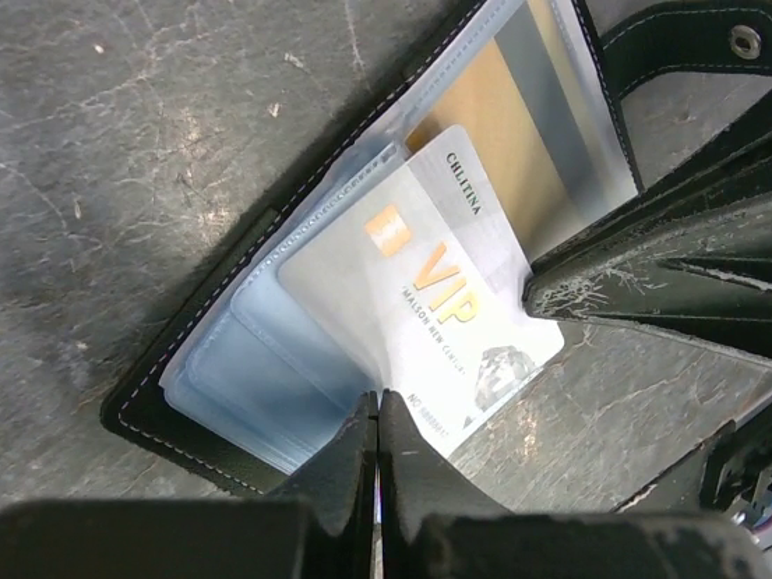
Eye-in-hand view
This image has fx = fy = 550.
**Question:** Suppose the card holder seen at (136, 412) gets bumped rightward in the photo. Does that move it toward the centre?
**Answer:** yes

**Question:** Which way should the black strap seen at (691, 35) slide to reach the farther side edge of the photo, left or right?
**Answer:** left

